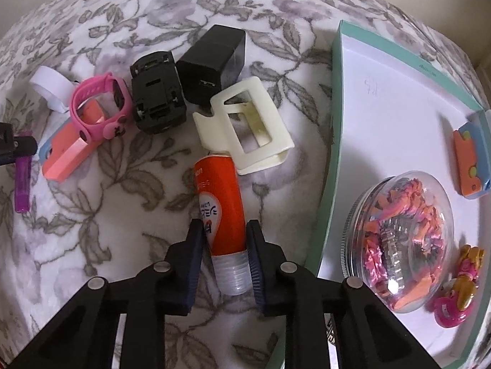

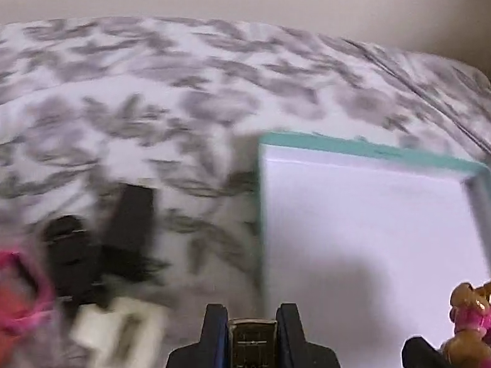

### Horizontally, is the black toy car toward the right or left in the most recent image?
Left.

